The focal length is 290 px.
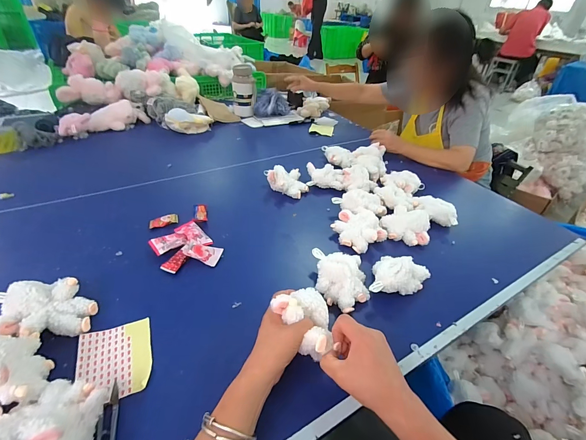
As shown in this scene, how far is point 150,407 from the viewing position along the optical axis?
1.316 feet

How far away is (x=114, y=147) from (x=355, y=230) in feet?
2.98

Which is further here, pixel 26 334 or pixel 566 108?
pixel 566 108

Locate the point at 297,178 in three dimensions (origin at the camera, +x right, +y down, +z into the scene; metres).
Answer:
(0.015, -0.124, 0.860)

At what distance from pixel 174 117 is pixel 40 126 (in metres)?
0.44

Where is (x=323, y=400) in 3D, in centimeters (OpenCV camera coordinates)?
(4.3, 25.5, 41.3)

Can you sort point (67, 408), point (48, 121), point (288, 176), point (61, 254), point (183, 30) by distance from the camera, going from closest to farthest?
point (67, 408) < point (61, 254) < point (288, 176) < point (48, 121) < point (183, 30)

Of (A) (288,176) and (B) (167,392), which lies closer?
(B) (167,392)

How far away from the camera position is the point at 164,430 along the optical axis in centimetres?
38.0

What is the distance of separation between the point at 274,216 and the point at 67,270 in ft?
1.48

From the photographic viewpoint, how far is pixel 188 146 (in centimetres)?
108.4

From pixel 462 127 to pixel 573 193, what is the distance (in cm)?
86.2

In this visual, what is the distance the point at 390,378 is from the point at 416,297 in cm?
25.5

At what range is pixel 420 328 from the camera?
20.46 inches

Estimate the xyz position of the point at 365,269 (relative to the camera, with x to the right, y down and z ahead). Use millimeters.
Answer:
(154, 106, 620)

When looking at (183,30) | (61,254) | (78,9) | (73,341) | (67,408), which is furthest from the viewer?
(78,9)

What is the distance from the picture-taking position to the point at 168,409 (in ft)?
1.31

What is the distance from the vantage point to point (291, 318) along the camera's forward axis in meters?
0.42

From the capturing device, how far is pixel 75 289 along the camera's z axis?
501mm

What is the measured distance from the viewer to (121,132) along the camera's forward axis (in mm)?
1107

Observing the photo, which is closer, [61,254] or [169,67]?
[61,254]

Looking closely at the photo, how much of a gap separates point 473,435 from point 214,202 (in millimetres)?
718

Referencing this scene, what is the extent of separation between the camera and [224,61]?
1.43 meters
